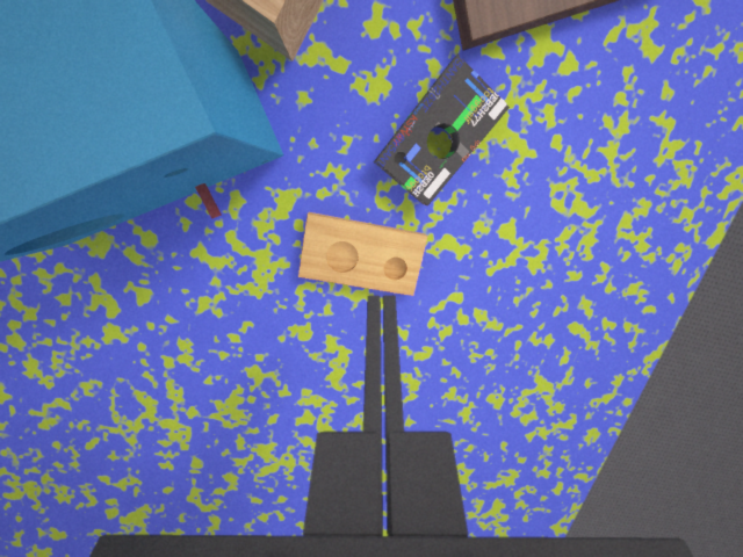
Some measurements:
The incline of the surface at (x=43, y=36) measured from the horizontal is 0°.
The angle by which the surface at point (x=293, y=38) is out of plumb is 0°.
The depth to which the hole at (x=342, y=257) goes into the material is 0.2 inches.
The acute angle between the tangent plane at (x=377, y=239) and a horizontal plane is 0°.
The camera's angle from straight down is 17°.
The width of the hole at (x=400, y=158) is 0.3 inches.
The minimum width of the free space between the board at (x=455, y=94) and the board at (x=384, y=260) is 0.7 inches.
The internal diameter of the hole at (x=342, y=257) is 0.8 inches.
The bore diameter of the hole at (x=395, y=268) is 0.6 inches.
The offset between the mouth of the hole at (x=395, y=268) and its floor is 0.2 inches.
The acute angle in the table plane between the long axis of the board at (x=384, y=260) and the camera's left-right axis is 11°.
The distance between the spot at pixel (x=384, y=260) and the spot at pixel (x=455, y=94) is 3.8 inches.
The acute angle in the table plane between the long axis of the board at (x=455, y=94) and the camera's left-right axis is 51°.
